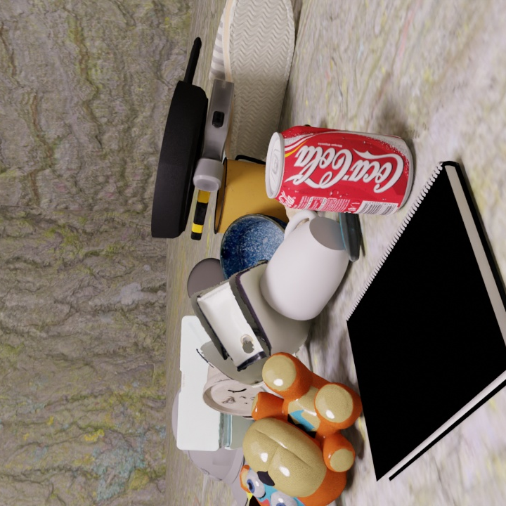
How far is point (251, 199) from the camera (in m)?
0.80
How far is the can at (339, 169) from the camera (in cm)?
50.6
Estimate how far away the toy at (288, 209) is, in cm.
72.1
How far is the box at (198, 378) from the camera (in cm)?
97.4
